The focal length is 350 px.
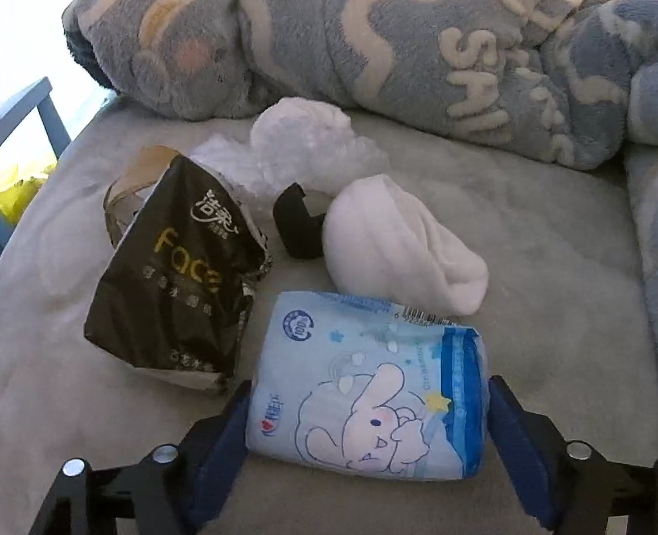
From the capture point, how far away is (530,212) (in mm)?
189

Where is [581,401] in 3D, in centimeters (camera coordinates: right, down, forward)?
(10.1, 5.4, 10.7)

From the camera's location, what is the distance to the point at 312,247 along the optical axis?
0.148 metres

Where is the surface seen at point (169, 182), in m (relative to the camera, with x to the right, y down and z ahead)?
(-0.057, -0.030, 0.113)

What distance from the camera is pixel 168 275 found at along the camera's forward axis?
108 millimetres

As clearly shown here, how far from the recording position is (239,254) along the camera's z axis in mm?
125

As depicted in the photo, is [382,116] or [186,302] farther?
[382,116]

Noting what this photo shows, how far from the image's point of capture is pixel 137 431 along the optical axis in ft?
0.329

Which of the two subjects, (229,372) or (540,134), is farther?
(540,134)

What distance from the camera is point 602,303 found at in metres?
0.138

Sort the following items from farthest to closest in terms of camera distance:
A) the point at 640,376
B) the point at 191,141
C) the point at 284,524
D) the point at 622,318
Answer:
the point at 191,141 → the point at 622,318 → the point at 640,376 → the point at 284,524

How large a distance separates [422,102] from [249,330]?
0.189 meters

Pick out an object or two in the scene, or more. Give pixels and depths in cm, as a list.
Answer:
- white rolled sock (401, 251): 11.8 cm

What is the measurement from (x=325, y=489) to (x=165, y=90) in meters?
0.268

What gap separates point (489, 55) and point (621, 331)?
0.666ft

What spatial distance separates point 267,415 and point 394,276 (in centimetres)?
6.2

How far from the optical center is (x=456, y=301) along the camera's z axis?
4.94 inches

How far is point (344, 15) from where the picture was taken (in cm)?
19.4
